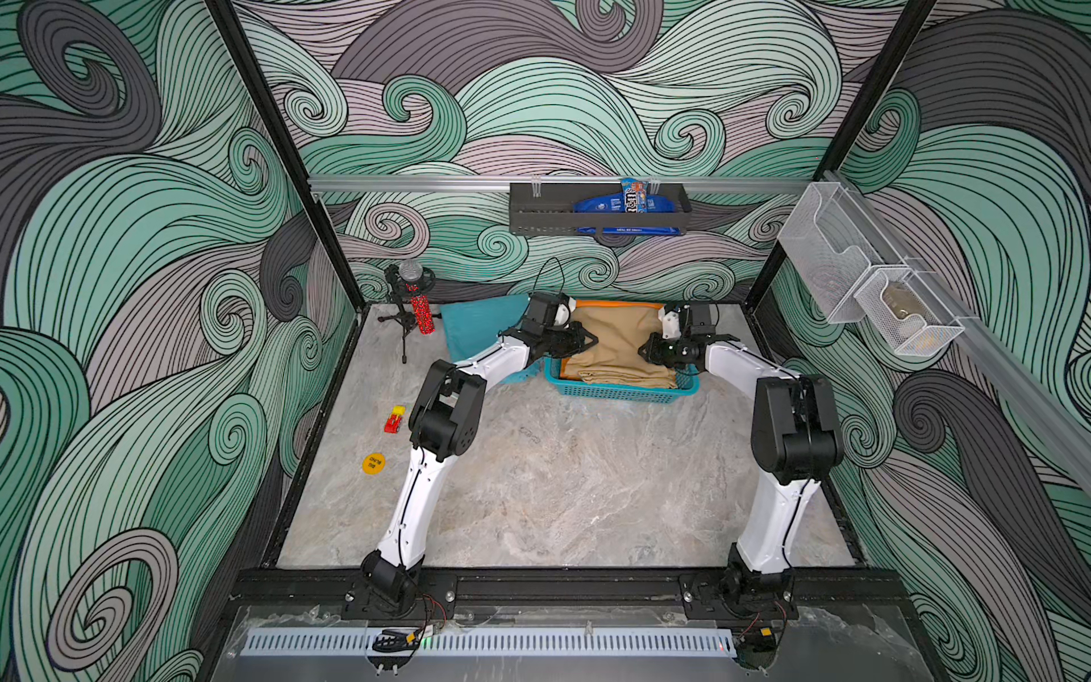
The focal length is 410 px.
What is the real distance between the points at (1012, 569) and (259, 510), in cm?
126.4
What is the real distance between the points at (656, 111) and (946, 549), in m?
0.950
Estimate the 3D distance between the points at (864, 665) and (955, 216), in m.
0.763
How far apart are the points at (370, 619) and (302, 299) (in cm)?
69.8
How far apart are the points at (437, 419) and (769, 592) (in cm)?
58.8
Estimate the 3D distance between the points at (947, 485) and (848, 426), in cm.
22.0
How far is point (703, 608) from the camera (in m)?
0.738
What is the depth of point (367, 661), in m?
0.692
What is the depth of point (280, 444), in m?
0.908
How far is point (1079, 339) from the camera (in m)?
0.518
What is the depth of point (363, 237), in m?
1.109
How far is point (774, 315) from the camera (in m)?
1.172
